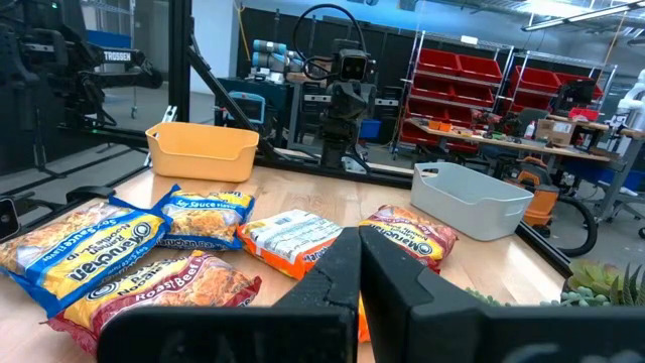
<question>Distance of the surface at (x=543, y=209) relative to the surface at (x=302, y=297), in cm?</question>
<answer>321 cm</answer>
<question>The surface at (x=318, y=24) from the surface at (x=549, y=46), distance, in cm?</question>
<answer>315 cm</answer>
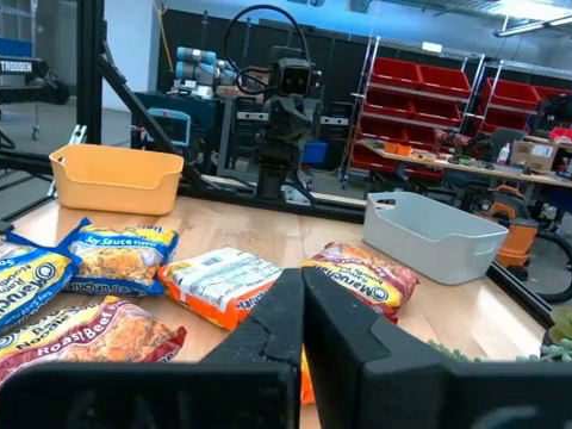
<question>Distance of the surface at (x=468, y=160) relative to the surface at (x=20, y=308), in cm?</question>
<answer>343 cm</answer>
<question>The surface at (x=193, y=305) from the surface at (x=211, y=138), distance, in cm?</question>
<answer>256 cm</answer>
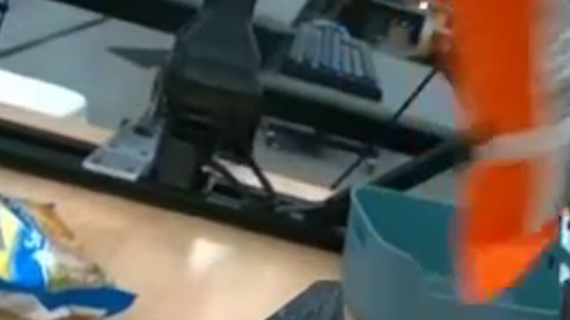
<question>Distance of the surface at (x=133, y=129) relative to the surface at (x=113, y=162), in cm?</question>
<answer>11 cm</answer>
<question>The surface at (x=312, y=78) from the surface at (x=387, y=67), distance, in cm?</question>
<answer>28 cm</answer>
